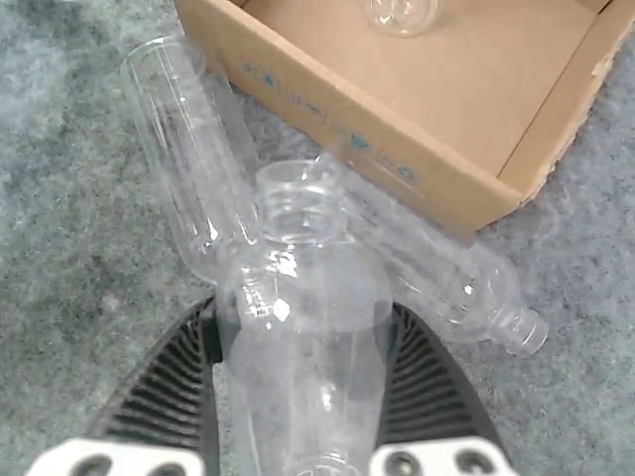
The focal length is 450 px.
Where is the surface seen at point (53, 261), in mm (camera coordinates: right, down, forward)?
(-117, 10, 192)

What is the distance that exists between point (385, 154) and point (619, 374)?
0.466ft

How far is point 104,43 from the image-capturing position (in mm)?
220

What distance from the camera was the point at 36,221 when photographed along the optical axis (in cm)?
19.6

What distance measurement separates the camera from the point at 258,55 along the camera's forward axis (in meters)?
0.173

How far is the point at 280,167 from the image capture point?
0.207 meters

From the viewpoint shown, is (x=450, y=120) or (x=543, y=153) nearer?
(x=543, y=153)

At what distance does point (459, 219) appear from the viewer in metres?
0.186

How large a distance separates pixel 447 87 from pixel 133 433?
20.7 cm

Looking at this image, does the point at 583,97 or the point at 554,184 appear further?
the point at 554,184

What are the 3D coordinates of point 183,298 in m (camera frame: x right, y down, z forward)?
(-0.062, 0.026, 0.191)

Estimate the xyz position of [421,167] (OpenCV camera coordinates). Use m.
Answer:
(0.035, -0.027, 0.167)

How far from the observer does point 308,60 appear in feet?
0.520

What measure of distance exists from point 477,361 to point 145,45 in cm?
21.6

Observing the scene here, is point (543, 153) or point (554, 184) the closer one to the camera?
point (543, 153)

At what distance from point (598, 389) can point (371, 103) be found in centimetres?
15.7

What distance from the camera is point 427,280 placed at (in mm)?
200

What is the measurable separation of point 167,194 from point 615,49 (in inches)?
7.57

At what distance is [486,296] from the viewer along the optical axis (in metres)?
0.197

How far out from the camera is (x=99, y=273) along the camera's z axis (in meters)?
0.192

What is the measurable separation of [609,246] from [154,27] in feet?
0.803
